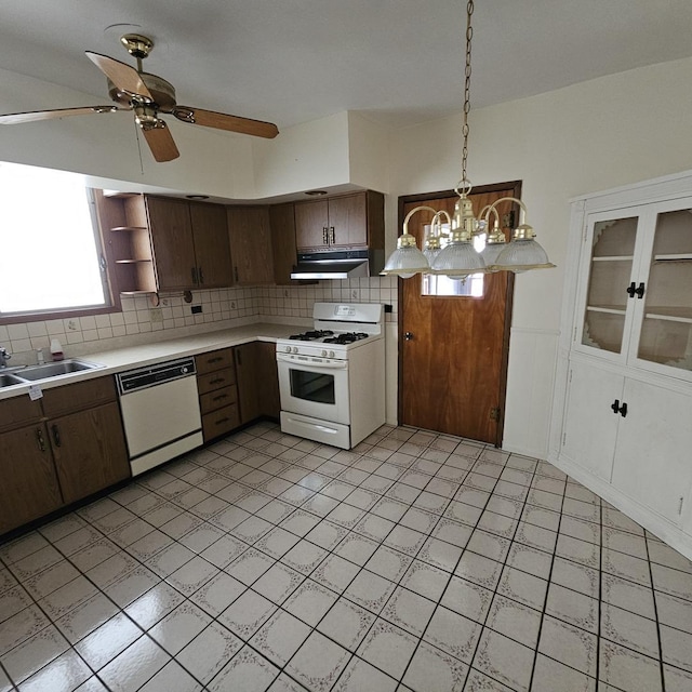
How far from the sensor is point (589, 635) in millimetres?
1586

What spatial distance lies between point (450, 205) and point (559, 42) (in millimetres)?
1222

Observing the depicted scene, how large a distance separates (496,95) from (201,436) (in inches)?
135

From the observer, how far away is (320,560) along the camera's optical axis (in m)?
2.04

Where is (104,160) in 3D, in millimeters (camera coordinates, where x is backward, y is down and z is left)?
(-2420, -1193, 1555)

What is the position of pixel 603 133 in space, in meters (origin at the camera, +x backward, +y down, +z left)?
(-2.37, -1.34, -1.63)

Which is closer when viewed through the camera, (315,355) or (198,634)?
(198,634)

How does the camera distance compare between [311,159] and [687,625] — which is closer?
[687,625]

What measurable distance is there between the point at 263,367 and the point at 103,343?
1342 millimetres

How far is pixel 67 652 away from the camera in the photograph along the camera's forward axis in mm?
1593

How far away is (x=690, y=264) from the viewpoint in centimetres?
203

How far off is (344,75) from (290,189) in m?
1.05

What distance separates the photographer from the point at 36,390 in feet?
7.25

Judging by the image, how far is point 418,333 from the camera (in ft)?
11.1

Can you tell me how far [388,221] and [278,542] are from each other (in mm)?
2632

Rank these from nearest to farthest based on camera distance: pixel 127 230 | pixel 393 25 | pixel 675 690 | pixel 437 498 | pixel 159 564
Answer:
pixel 675 690 < pixel 393 25 < pixel 159 564 < pixel 437 498 < pixel 127 230

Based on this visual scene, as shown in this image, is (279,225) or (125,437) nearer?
(125,437)

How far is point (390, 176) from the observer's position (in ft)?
10.6

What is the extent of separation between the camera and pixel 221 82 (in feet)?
7.34

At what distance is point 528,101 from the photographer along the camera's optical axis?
260 centimetres

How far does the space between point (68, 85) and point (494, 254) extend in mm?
2630

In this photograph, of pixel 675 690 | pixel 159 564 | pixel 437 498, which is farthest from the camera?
pixel 437 498

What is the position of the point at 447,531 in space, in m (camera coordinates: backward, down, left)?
(-2.23, 1.10, -0.60)
